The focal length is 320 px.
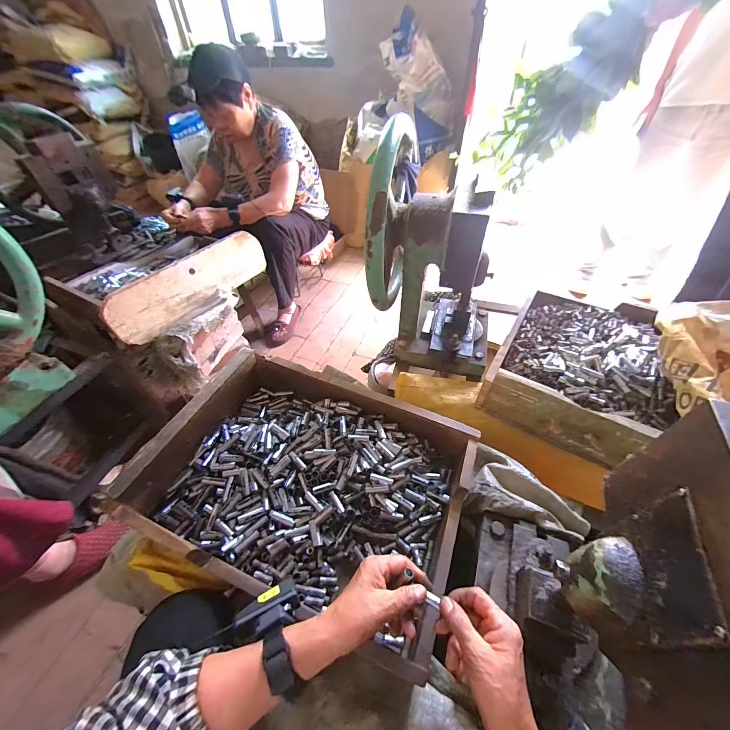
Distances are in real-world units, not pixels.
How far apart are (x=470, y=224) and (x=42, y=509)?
1009mm

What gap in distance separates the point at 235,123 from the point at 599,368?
1.31m

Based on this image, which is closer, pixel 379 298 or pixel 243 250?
pixel 379 298

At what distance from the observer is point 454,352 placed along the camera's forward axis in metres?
0.74

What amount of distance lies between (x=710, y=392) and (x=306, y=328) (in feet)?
4.27

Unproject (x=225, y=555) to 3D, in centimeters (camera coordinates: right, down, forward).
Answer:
(-19.4, 26.6, 43.9)

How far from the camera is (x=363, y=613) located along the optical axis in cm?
33.0

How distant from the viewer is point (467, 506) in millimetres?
511

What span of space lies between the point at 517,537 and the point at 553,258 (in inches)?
70.57

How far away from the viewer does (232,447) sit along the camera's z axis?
0.52 m

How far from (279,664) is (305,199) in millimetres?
1432

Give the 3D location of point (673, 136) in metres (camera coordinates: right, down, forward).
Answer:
(1.169, -0.865, 1.193)

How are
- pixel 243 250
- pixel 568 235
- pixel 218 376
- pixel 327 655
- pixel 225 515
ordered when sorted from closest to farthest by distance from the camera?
pixel 327 655
pixel 225 515
pixel 218 376
pixel 243 250
pixel 568 235

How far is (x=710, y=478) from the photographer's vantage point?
210mm

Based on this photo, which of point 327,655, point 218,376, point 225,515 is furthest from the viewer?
point 218,376

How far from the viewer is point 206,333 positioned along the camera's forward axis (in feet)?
3.06

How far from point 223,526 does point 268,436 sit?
0.469 feet

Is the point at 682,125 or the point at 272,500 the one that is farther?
the point at 682,125

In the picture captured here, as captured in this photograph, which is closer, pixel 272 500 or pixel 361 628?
pixel 361 628

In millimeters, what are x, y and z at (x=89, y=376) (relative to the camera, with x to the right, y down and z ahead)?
(-679, 29, 775)

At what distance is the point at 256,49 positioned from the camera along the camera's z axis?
196.8cm

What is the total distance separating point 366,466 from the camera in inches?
19.97

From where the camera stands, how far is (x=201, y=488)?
49.3 centimetres
